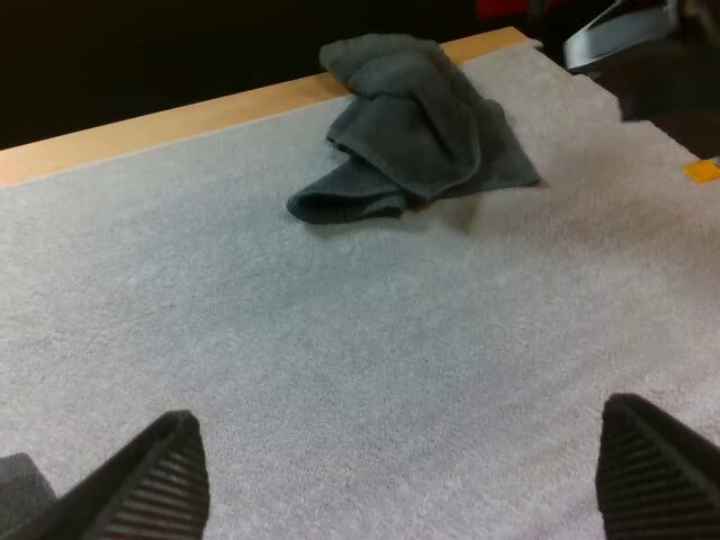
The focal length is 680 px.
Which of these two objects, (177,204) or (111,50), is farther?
(111,50)

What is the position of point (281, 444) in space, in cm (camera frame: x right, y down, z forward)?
(-6.1, 10.8, 45.8)

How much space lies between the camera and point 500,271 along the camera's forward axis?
579mm

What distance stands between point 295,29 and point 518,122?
28.1 cm

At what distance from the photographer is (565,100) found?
755 mm

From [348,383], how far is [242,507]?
11.4cm

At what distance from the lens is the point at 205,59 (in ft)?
2.54

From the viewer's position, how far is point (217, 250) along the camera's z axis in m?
0.57

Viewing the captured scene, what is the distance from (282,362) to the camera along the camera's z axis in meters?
0.50

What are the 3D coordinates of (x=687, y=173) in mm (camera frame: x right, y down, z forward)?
(313, -108, 686)

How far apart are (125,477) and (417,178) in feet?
1.86

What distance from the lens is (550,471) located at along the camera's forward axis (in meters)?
0.46

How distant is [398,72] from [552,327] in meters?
0.30

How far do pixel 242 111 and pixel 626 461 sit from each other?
0.65 m

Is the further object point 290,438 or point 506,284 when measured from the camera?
point 506,284

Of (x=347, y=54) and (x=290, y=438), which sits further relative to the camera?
(x=347, y=54)

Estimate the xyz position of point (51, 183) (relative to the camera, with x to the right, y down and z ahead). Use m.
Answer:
(-0.280, -0.086, 0.603)

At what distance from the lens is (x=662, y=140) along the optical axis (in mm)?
720

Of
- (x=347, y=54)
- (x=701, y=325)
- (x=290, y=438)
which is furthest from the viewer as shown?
(x=347, y=54)

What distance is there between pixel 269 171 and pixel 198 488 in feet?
1.84

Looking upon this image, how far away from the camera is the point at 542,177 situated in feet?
2.19

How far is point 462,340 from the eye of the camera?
528mm

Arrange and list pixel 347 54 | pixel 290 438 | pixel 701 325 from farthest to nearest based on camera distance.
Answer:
pixel 347 54 > pixel 701 325 > pixel 290 438
